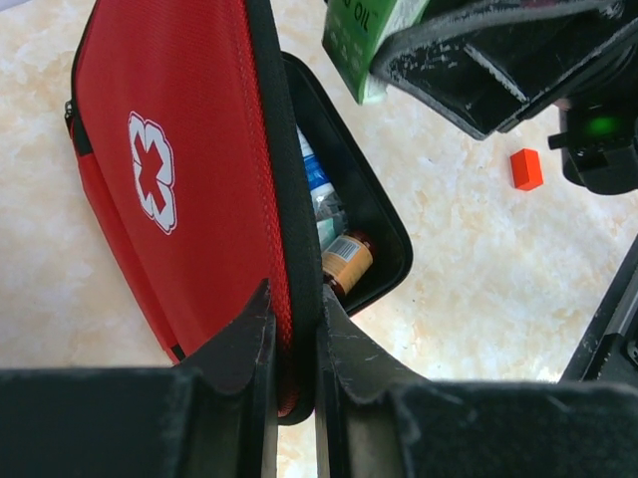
<question>What depth does the camera see the surface at (283,75) at (millimeters)? A rough figure will do.</question>
<answer>123</answer>
<question>I'd like to know which is nearer the camera: the surface at (571,335) or the surface at (458,369).</question>
<answer>surface at (458,369)</answer>
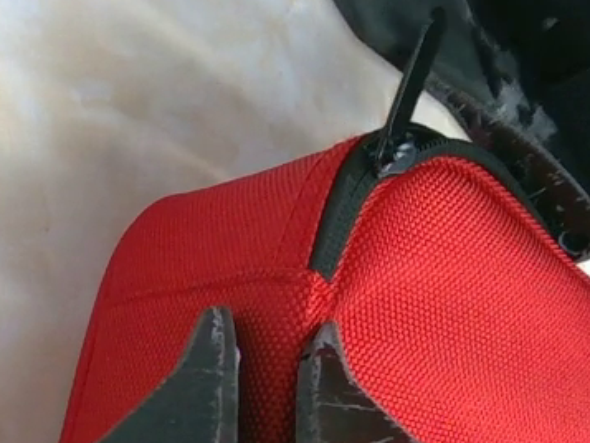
<question>What depth does the camera see the surface at (108,177) at (millimeters)? A rough figure will do.</question>
<answer>212</answer>
<question>I'd like to know which is nearer the camera: the surface at (359,419) or the surface at (159,192).</question>
<answer>surface at (359,419)</answer>
